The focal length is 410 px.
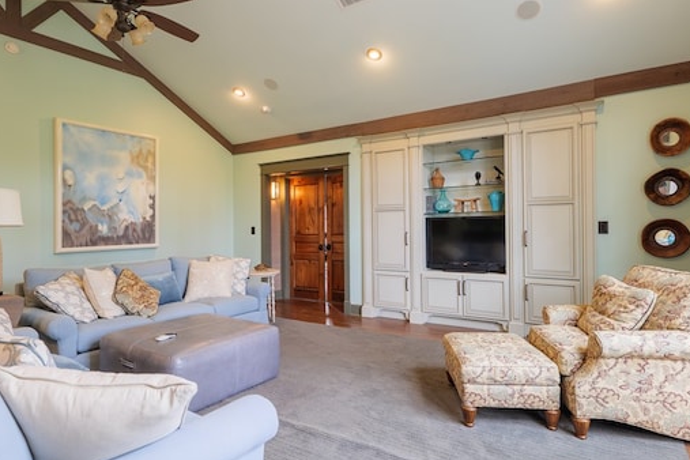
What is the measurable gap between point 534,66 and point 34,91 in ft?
17.3

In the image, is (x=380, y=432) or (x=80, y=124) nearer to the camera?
(x=380, y=432)

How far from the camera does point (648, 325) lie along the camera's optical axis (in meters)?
2.45

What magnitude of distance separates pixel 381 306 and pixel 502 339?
259 centimetres

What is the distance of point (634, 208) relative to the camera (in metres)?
3.93

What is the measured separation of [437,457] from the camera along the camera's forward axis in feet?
6.99

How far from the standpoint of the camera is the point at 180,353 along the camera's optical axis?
103 inches

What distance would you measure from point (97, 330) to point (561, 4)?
468 cm

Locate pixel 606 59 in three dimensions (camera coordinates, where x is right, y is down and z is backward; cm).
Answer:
(246, -161, -383)

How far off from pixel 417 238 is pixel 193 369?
319 cm

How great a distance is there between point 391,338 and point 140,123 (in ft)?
13.9

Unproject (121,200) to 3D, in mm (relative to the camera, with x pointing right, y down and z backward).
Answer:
(-2838, -376, -5112)

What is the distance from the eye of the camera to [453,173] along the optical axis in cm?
516

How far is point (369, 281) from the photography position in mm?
5452

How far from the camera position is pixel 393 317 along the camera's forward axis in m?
5.31

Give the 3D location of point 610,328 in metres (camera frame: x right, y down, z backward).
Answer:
(1.62, 0.60, -2.51)

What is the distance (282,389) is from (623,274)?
11.1 feet

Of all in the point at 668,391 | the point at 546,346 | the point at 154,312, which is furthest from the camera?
the point at 154,312

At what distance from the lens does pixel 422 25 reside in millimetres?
3839

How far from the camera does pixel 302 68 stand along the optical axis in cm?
473

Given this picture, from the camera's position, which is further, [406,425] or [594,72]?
[594,72]

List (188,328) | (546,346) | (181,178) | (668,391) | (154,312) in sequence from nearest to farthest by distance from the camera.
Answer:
(668,391) < (546,346) < (188,328) < (154,312) < (181,178)

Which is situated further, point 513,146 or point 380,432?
point 513,146
